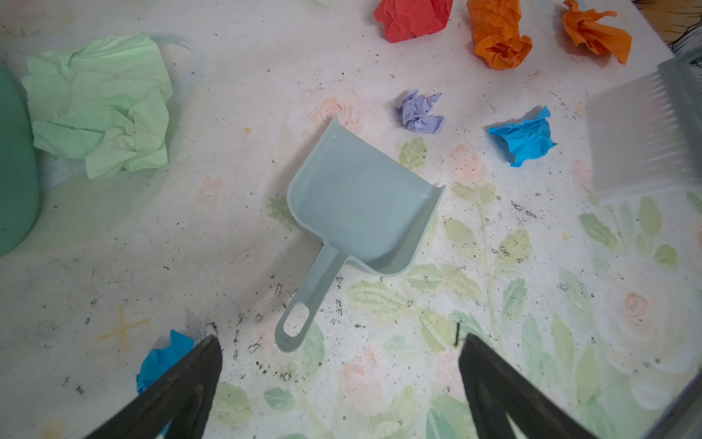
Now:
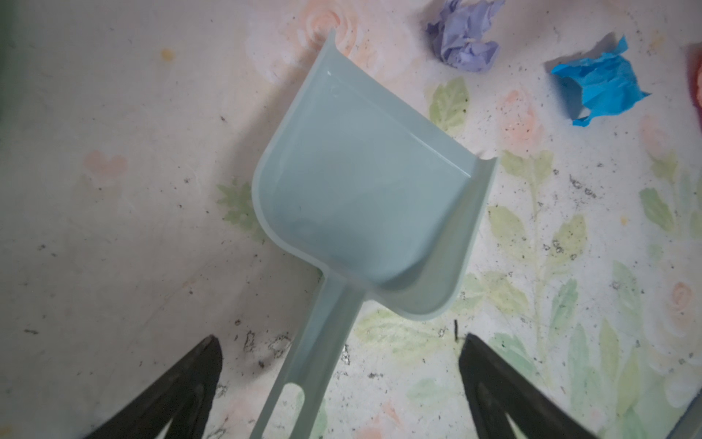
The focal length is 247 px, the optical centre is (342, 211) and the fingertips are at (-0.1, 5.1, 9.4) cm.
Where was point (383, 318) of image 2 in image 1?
[366, 286]
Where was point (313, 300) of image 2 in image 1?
[316, 257]
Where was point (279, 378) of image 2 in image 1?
[293, 299]
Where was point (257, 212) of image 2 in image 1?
[290, 208]
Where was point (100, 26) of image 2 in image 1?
[217, 117]
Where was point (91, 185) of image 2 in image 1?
[204, 193]
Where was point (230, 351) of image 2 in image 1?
[267, 294]
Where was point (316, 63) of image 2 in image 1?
[326, 131]
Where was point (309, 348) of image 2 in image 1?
[313, 287]
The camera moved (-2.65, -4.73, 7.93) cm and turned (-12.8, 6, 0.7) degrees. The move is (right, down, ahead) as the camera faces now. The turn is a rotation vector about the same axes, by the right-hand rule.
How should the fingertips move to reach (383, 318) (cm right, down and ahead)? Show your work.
Same point in image 1: (366, 286)
Lens distortion: small
Corrected for the turn = (366, 286) rotated by (12.8, -6, -0.7) degrees = (340, 228)
Disparity in y = 228 - 318 = -90 px
Pixels from centre = 228 - 211 = 17 px
Depth = (focal length × move down - pixels from centre × move ahead) / disparity = (247 × (-4.73) - 17 × 7.93) / (-90) = (-1168.31 - 134.81) / (-90) = -1303.12 / (-90) = 14.5 cm
Right of the camera ≈ 2.4 cm
Down from the camera ≈ 5.8 cm
Offset = (right, down, depth) - fingertips = (2.4, 5.8, 14.5) - (-0.1, 5.1, 9.4) = (2.5, 0.7, 5.1) cm
Between the fingers? no
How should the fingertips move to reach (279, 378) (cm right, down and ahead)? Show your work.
Same point in image 1: (293, 299)
Lens distortion: small
Corrected for the turn = (293, 299) rotated by (12.8, -6, -0.7) degrees = (269, 243)
Disparity in y = 243 - 378 = -135 px
Pixels from centre = 243 - 211 = 32 px
Depth = (focal length × move down - pixels from centre × move ahead) / disparity = (247 × (-4.73) - 32 × 7.93) / (-135) = (-1168.31 - 253.76) / (-135) = -1422.07 / (-135) = 10.5 cm
Right of the camera ≈ -2.7 cm
Down from the camera ≈ 6.6 cm
Offset = (right, down, depth) - fingertips = (-2.7, 6.6, 10.5) - (-0.1, 5.1, 9.4) = (-2.6, 1.5, 1.1) cm
Between the fingers? no
